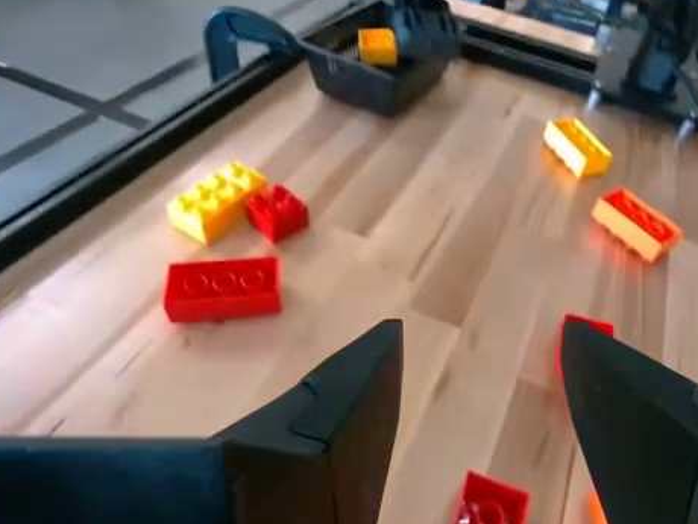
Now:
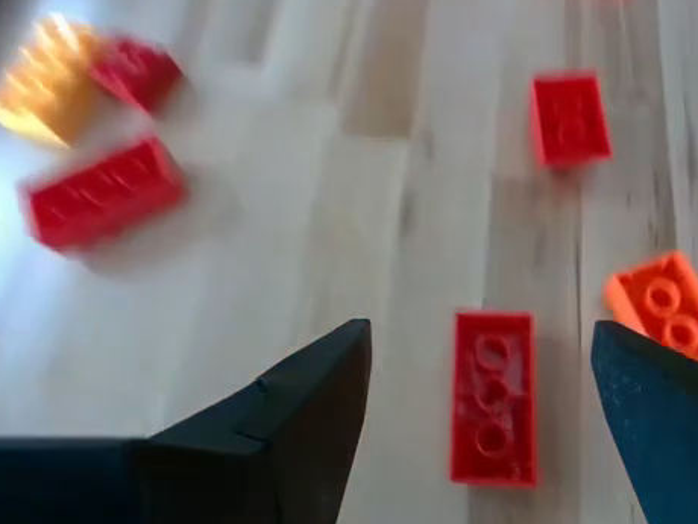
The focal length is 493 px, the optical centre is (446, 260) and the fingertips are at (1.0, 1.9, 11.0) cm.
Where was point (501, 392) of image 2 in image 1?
out of view
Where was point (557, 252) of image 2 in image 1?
[554, 459]
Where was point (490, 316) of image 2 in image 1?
[496, 483]
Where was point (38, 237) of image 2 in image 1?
[164, 303]
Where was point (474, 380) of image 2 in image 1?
out of view
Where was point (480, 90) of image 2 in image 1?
[522, 311]
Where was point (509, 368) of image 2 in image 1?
out of view
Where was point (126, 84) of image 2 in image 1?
[271, 217]
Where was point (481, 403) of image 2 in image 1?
out of view
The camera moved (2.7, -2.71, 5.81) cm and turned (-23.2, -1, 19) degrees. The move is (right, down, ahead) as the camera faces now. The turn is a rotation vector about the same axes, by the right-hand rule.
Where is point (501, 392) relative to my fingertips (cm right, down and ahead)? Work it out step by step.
Same point in image 1: out of view, so can't triangulate
Depth by eye ≈ 19.2 cm
Right of the camera = (x - centre x) × depth / focal length = (501 - 446) × 19.2 / 493 = 2.1 cm
Down from the camera = (y - centre y) × depth / focal length = (392 - 260) × 19.2 / 493 = 5.1 cm
Offset = (right, down, depth) - fingertips = (2.1, 5.1, 19.2) - (1.0, 1.9, 11.0) = (1.1, 3.2, 8.2) cm
Between the fingers? no
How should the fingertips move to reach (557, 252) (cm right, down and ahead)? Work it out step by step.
Same point in image 1: (554, 459)
Lens distortion: small
With the camera's turn undone = (554, 459) rotated by (23.2, 1, -19) degrees = (580, 209)
Disparity in y = 209 - 252 = -43 px
Pixels from centre = 209 - 260 = -51 px
Depth = (focal length × move down - pixels from centre × move ahead) / disparity = (493 × (-2.71) - (-51) × 5.81) / (-43) = (-1336.03 - (-296.31)) / (-43) = -1039.72 / (-43) = 24.2 cm
Right of the camera = (x - centre x) × depth / focal length = (557 - 446) × 24.2 / 493 = 5.4 cm
Down from the camera = (y - centre y) × depth / focal length = (252 - 260) × 24.2 / 493 = -0.4 cm
Offset = (right, down, depth) - fingertips = (5.4, -0.4, 24.2) - (1.0, 1.9, 11.0) = (4.4, -2.3, 13.2) cm
Between the fingers? no
